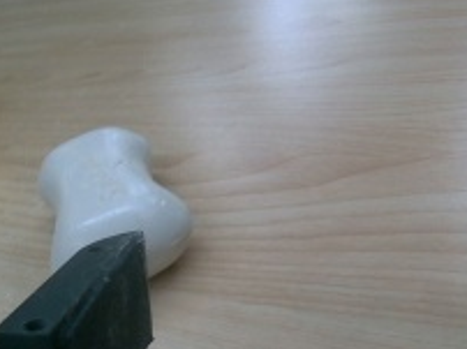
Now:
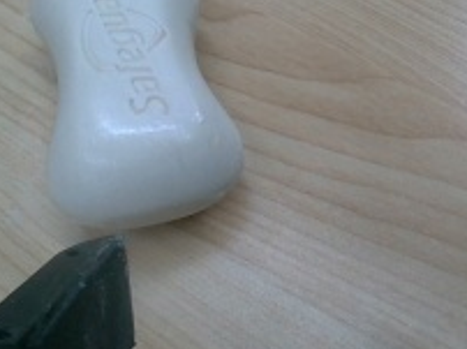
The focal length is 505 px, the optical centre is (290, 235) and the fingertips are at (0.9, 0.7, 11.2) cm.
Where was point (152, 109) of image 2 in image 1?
[115, 197]
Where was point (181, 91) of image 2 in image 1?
[133, 182]
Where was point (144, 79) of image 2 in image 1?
[109, 184]
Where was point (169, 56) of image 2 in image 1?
[125, 170]
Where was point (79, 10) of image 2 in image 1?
[65, 166]
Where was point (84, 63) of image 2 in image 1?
[69, 190]
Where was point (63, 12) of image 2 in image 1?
[55, 172]
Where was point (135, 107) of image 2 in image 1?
[103, 199]
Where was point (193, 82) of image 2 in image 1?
[142, 178]
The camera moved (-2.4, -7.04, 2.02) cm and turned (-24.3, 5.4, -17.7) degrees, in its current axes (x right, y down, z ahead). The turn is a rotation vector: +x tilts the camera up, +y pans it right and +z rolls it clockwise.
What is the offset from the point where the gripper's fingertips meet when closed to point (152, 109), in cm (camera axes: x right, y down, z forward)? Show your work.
In image 1: (115, 197)
Lens distortion: small
Corrected for the turn = (115, 197) rotated by (24.3, -5.4, 17.7) degrees = (87, -119)
Disparity in y = -119 − 109 = -228 px
Pixels from centre = -119 − 235 = -354 px
Depth = (focal length × move down − pixels from centre × move ahead) ÷ disparity = (505 × (-7.04) − (-354) × 2.02) ÷ (-228) = (-3555.2 − (-715.08)) ÷ (-228) = -2840.12 ÷ (-228) = 12.5 cm
Right of the camera = (x − centre x) × depth ÷ focal length = (152 − 290) × 12.5 ÷ 505 = -3.4 cm
Down from the camera = (y − centre y) × depth ÷ focal length = (109 − 235) × 12.5 ÷ 505 = -3.1 cm
Offset = (right, down, depth) − fingertips = (-3.4, -3.1, 12.5) − (0.9, 0.7, 11.2) = (-4.3, -3.8, 1.3) cm
Would closing now pinch that exact spot? no
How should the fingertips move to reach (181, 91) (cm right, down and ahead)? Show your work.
In image 1: (133, 182)
Lens distortion: small
Corrected for the turn = (133, 182) rotated by (24.3, -5.4, 17.7) degrees = (112, -132)
Disparity in y = -132 − 91 = -223 px
Pixels from centre = -132 − 235 = -367 px
Depth = (focal length × move down − pixels from centre × move ahead) ÷ disparity = (505 × (-7.04) − (-367) × 2.02) ÷ (-223) = (-3555.2 − (-741.34)) ÷ (-223) = -2813.86 ÷ (-223) = 12.6 cm
Right of the camera = (x − centre x) × depth ÷ focal length = (181 − 290) × 12.6 ÷ 505 = -2.7 cm
Down from the camera = (y − centre y) × depth ÷ focal length = (91 − 235) × 12.6 ÷ 505 = -3.6 cm
Offset = (right, down, depth) − fingertips = (-2.7, -3.6, 12.6) − (0.9, 0.7, 11.2) = (-3.6, -4.3, 1.4) cm
Would closing now pinch that exact spot? no
